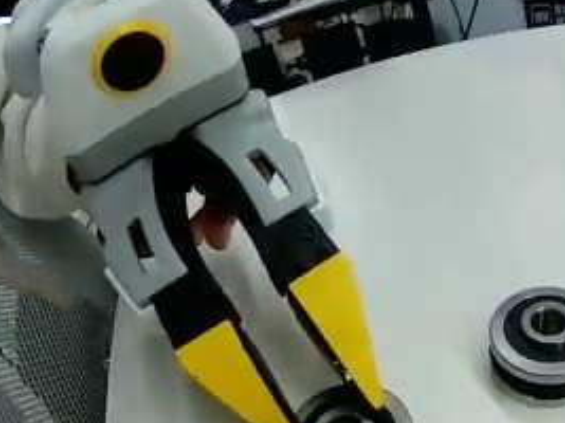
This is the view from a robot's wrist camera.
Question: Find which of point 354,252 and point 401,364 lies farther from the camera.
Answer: Point 354,252.

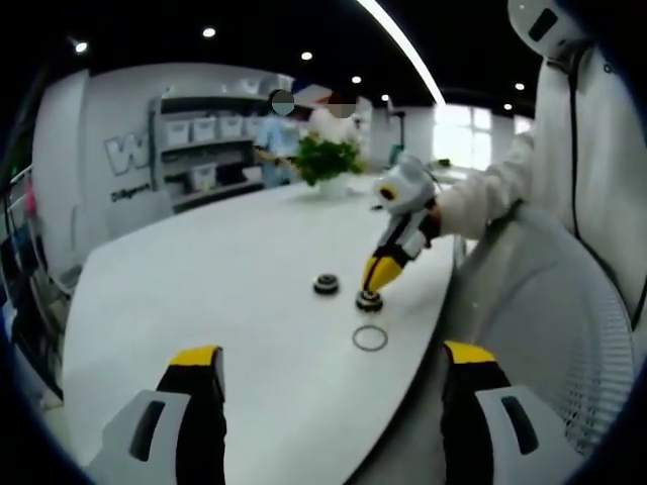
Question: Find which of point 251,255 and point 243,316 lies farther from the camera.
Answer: Point 251,255.

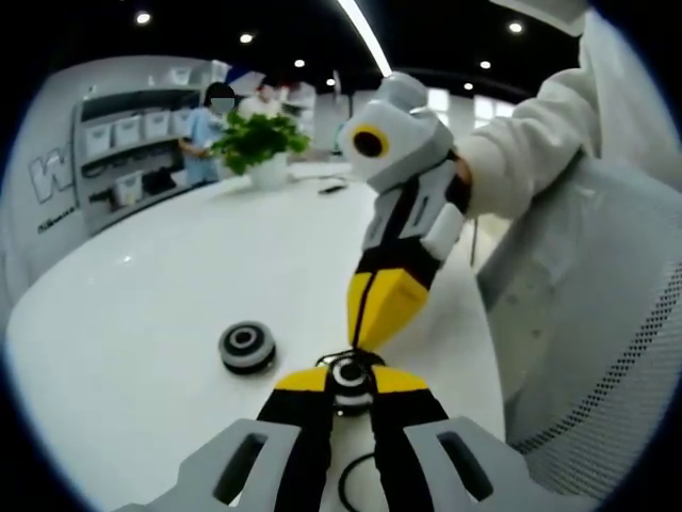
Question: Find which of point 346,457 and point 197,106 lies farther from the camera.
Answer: Point 197,106.

